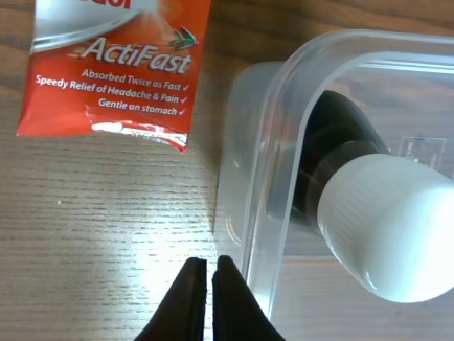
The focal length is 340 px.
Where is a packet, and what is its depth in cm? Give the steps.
Pixel: (121, 13)
Opposite edges: (34, 39), (200, 60)
Apparent size = sqrt((200 - 34)^2 + (60 - 39)^2) = 167 px
Physical size: about 6.1 cm
Depth = focal length * physical size / apparent size = 340 * 6.1 / 167 = 12.4 cm
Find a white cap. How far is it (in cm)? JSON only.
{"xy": [403, 222], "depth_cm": 9.2}
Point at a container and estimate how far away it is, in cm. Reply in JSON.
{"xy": [440, 89], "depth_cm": 19.0}
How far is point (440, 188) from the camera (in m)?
0.09
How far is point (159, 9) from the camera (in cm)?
12.5
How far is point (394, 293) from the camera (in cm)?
9.6
